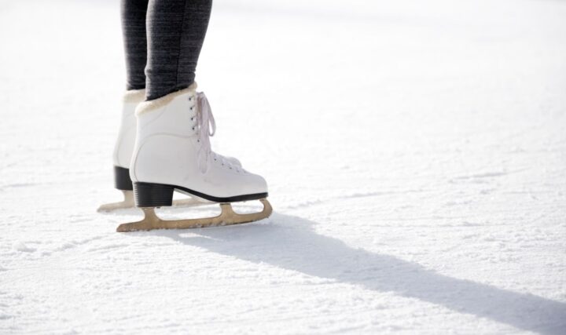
From the camera, how far is the white ice skate seen at (186,164)? -> 6.3 ft
distance from camera to the spot at pixel (193,30)? -> 6.2 ft
What depth does the camera see the skate blade seen at (196,223) at? -> 6.5 ft
10 ft — is the skate heel seen at (152,194) closer than that to the camera? -> yes
How far apart, point to point, are the white ice skate seen at (186,164) and the skate blade seen at (196,223)? -> 0.4 ft
In three-dimensional space, how far apart are the skate bow seen at (204,130) and the skate heel seen at (152,194)? -> 0.5 ft
Please report the distance between the lens and the skate bow. -> 6.4 ft
